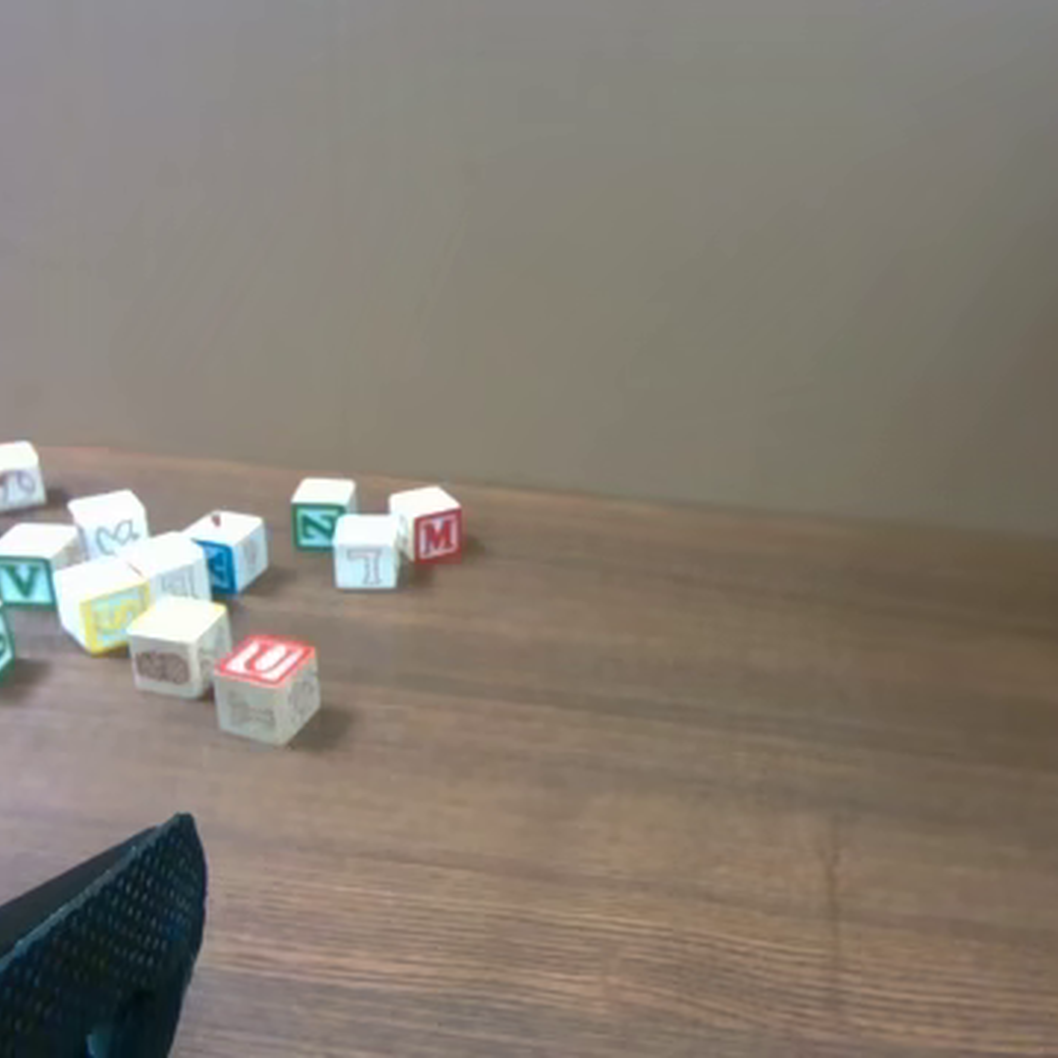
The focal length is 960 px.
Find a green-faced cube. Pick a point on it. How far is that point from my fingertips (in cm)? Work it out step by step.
Where the fingertips would meet: pixel (661, 876), depth ≈ 9.5 cm
Green-faced cube: pixel (36, 548), depth ≈ 45.3 cm
Ahead = object depth - fingertip depth = 45.3 - 9.5 = 35.8 cm
Right of the fingertips ≈ -30.0 cm
Down from the fingertips ≈ -2.5 cm
Total distance = √(ahead² + right² + down²) = √(35.8² + (-30.0)² + (-2.5)²) = 46.8 cm
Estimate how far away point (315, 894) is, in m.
0.320
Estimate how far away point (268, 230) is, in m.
0.572
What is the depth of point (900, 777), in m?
0.404
